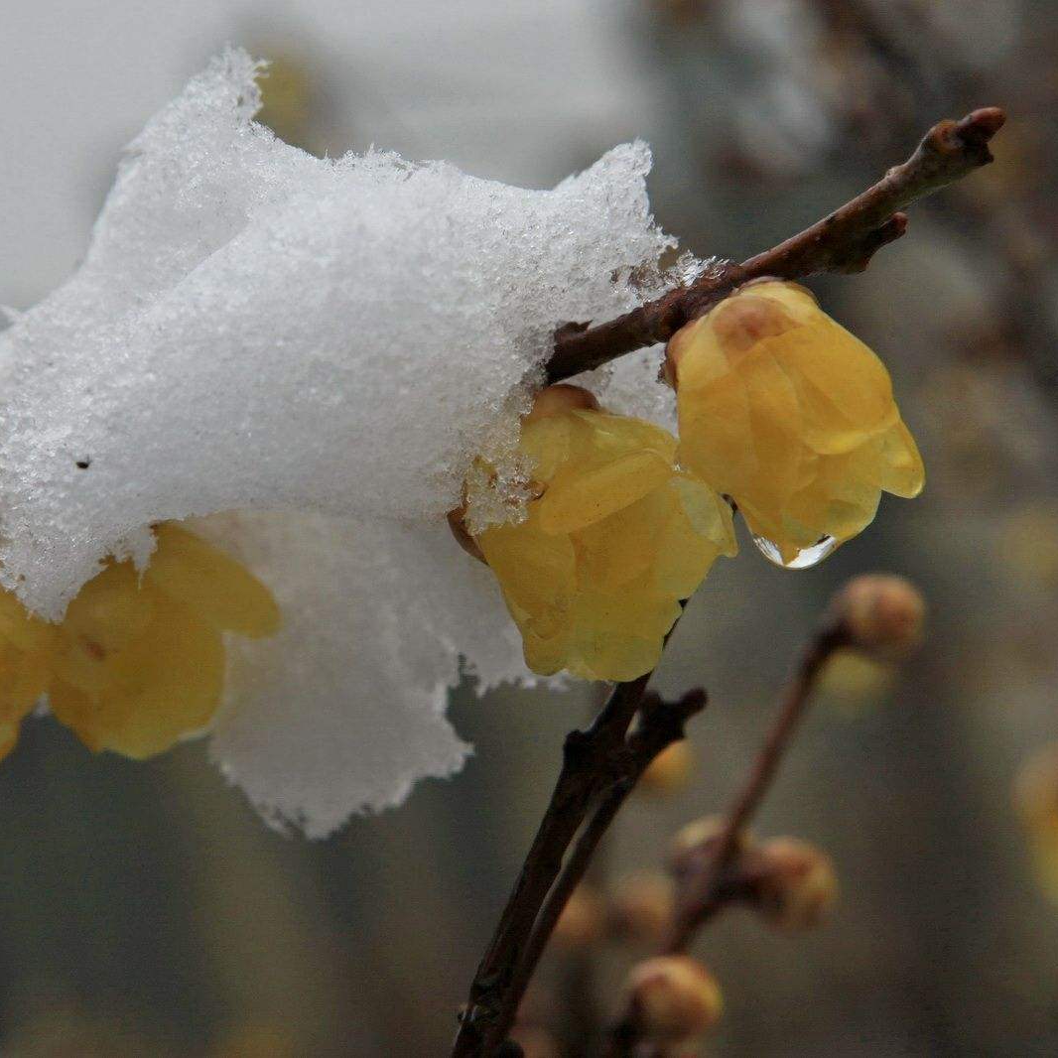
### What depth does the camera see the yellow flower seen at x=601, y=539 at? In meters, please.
Around 0.102 meters.

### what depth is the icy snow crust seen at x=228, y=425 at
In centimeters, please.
Around 10.5 centimeters.

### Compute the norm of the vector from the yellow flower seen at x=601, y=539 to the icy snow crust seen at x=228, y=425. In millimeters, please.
Around 26 millimeters.

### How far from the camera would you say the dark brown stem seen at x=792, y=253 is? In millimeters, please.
Around 101 millimeters.

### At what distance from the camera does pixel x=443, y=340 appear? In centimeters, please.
Around 10.5 centimeters.

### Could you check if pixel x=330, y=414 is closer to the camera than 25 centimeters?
Yep.

